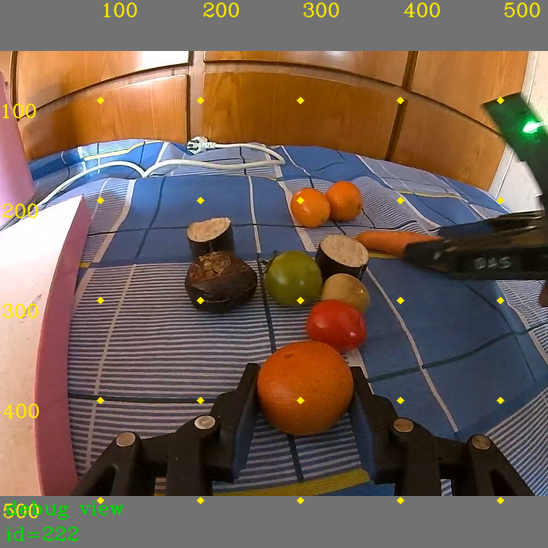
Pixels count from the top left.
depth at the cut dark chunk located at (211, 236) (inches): 6.8
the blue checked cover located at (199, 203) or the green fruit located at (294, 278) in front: green fruit
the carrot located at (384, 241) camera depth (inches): 8.3
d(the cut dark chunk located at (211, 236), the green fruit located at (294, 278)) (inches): 2.6
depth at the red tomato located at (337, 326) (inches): 4.9
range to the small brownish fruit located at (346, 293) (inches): 5.6
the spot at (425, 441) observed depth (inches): 2.3
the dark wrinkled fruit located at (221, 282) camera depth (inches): 5.6
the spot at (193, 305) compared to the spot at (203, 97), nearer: spot at (193, 305)
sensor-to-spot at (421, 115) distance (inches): 16.9
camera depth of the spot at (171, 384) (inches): 4.4
